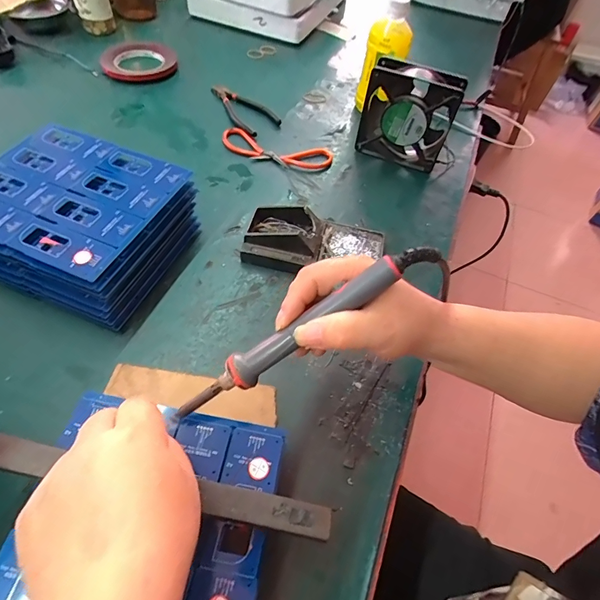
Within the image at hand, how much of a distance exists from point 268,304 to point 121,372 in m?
0.156

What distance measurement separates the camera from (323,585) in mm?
279

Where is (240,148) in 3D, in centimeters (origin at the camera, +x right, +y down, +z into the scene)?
(-8.8, -22.3, 56.1)

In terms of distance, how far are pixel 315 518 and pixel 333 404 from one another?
0.375 ft

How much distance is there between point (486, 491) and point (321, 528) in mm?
1063

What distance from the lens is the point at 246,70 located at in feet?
2.594

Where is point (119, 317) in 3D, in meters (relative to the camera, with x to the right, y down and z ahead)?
(-0.173, 0.016, 0.367)

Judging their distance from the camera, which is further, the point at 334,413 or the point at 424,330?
the point at 334,413

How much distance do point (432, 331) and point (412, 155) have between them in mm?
369

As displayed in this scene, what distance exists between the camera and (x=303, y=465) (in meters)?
0.325

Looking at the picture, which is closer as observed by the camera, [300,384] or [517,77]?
[300,384]

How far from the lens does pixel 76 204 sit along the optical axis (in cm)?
37.8

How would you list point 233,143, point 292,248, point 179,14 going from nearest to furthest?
1. point 292,248
2. point 233,143
3. point 179,14

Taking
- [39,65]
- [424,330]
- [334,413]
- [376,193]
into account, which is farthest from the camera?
[39,65]

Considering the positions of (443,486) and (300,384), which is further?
(443,486)

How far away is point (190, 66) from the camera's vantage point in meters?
0.809

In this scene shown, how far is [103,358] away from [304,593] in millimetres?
261

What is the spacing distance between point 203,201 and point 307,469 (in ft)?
1.150

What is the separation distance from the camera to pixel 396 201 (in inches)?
20.42

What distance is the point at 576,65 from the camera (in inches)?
67.38

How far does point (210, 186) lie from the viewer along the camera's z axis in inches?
20.39

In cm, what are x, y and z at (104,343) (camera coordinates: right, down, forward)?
(-19.1, 4.2, 37.3)

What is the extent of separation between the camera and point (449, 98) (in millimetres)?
476
